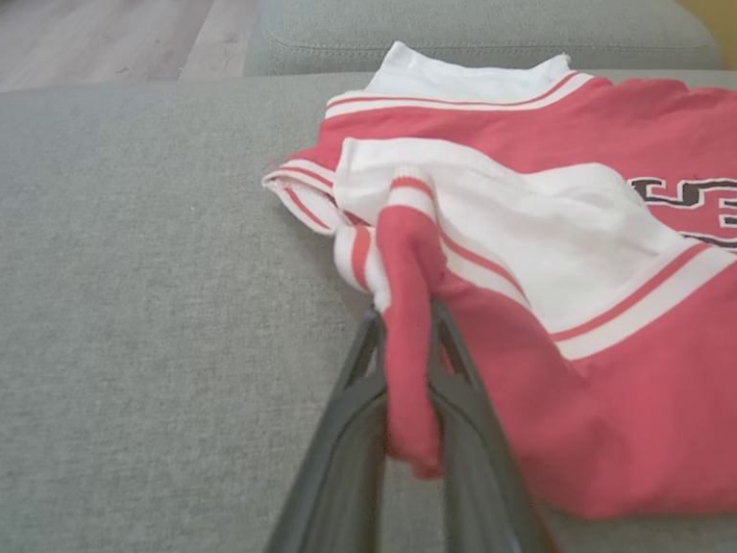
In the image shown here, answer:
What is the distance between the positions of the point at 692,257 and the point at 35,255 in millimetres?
252

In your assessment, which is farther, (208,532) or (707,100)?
(707,100)

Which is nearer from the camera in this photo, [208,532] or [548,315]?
[208,532]

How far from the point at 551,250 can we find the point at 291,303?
0.097 m

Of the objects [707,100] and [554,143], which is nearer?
[554,143]

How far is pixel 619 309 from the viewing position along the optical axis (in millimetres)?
152

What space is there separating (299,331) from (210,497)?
5.6 cm

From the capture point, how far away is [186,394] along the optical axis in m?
0.149

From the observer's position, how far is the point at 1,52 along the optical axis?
4.276 ft

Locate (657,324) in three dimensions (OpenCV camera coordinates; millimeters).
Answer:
(95, 16, 146)

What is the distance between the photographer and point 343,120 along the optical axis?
0.246 metres

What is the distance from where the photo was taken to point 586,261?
0.165 metres

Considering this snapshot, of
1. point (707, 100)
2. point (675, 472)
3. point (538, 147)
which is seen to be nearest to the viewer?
point (675, 472)

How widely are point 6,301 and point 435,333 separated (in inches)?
6.71

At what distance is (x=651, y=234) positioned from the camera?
164mm

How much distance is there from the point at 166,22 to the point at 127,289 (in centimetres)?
156.8

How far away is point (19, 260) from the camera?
0.641 feet

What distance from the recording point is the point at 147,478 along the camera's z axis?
0.437ft

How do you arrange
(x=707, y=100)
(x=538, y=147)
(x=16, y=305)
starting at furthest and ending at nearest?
(x=707, y=100) > (x=538, y=147) > (x=16, y=305)

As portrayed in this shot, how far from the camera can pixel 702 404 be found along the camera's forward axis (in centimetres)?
12.7

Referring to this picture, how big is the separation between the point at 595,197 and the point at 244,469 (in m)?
0.154

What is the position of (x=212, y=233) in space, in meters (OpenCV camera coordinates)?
(-0.064, -0.018, 0.200)

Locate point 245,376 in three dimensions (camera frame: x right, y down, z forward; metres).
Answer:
(-0.039, 0.032, 0.153)
